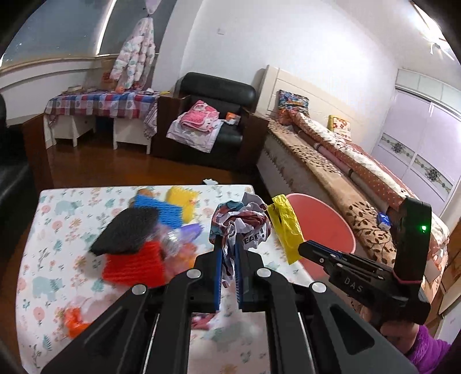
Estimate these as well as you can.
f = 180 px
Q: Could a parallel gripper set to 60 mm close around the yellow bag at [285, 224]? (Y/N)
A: Y.
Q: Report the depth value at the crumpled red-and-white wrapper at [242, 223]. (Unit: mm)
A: 139 mm.
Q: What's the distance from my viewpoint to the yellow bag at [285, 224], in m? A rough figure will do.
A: 0.22 m.
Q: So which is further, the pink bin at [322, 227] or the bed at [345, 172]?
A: The bed.
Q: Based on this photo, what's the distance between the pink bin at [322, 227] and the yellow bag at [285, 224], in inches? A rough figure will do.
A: 13 in.
